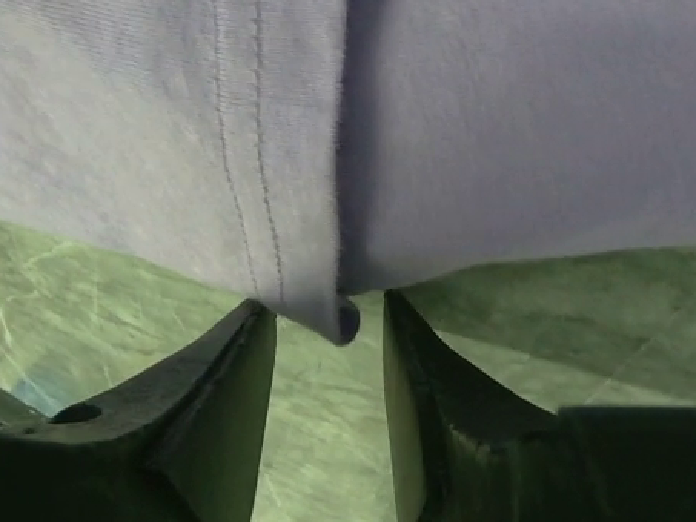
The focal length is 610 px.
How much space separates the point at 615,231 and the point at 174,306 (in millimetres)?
158

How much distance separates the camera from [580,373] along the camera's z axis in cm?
13.6

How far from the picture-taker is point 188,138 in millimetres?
108

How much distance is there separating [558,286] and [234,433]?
68 mm

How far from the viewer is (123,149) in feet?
0.389

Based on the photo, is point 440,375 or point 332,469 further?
point 332,469

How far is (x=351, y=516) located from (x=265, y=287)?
0.181m

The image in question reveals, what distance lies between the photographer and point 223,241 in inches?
5.00

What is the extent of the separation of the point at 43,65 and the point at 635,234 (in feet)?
0.345

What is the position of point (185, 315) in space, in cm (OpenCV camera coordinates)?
(-5.7, 1.9, 21.4)

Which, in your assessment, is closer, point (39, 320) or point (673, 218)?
point (673, 218)

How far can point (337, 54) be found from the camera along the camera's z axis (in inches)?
3.45

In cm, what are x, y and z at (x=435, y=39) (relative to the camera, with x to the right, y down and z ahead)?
(1.3, -3.2, 8.7)

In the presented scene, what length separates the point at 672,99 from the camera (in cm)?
7.9

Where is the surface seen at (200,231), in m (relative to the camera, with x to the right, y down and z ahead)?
(-0.031, -0.006, 0.128)

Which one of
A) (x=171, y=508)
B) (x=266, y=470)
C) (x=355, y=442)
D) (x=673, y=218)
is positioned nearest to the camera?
(x=171, y=508)

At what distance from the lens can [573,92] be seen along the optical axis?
0.275 feet

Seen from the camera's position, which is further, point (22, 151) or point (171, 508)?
point (22, 151)

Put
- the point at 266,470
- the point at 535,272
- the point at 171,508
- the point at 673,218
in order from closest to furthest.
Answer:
the point at 171,508, the point at 673,218, the point at 535,272, the point at 266,470

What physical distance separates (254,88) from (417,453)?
5.9cm

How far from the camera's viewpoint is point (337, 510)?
27.7 cm

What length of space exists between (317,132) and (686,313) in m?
0.075

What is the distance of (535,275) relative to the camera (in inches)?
4.80
